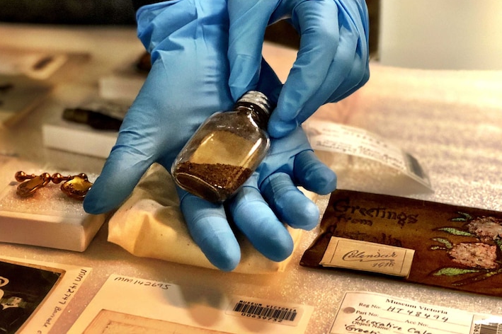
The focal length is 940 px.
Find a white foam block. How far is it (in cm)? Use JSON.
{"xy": [40, 220], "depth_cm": 59.7}
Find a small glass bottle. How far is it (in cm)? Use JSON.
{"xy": [225, 150], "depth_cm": 56.4}
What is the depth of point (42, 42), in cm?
94.7
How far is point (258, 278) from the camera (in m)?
0.576
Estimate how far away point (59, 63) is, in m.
0.908
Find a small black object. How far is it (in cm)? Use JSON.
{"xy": [92, 119], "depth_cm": 75.1}
